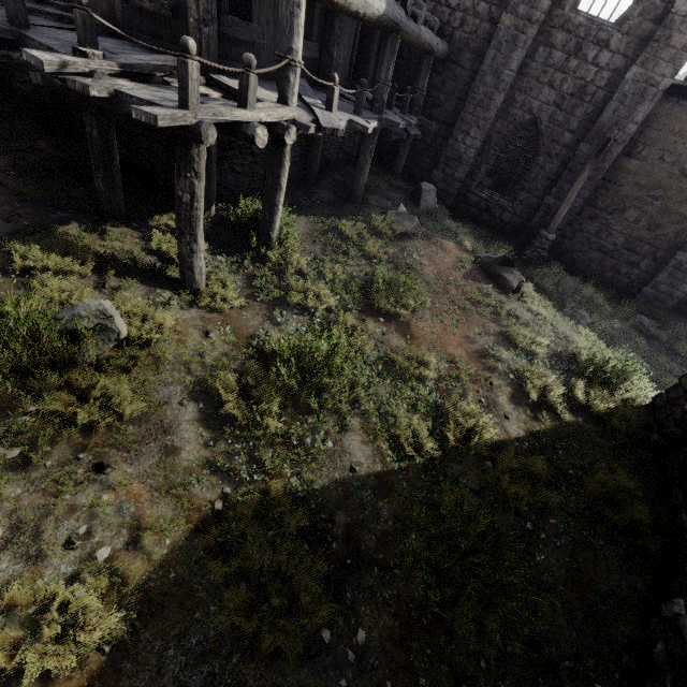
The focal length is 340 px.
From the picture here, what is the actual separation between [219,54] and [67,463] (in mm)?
8211

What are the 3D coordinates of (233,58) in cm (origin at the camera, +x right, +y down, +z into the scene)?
(-242, -628, 757)

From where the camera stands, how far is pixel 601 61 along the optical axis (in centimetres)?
1188

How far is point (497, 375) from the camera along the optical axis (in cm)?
704

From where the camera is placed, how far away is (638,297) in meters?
14.5

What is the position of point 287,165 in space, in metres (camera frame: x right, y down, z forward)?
(-1.17, -3.70, 7.14)

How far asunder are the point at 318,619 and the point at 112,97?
752cm

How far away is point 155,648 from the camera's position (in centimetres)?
306

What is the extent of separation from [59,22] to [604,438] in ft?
43.3

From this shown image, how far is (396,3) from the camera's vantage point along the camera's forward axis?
27.6ft

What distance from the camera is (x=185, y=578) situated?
3521 millimetres

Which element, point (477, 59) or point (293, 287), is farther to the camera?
point (477, 59)

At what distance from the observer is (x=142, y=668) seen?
9.64ft

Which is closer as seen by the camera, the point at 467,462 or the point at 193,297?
the point at 467,462

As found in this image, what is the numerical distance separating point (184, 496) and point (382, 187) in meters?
12.2

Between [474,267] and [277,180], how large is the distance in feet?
20.3

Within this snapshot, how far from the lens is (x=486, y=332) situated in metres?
8.05

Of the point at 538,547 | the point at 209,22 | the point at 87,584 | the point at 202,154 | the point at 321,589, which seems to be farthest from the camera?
the point at 209,22

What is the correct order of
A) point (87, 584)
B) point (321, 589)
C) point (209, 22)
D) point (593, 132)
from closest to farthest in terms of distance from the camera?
point (87, 584)
point (321, 589)
point (209, 22)
point (593, 132)

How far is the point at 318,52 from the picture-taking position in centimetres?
964

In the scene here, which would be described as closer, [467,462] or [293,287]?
[467,462]

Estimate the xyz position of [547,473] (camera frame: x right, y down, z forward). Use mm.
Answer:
(3363, 2145, 5648)

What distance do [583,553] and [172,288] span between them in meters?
7.92
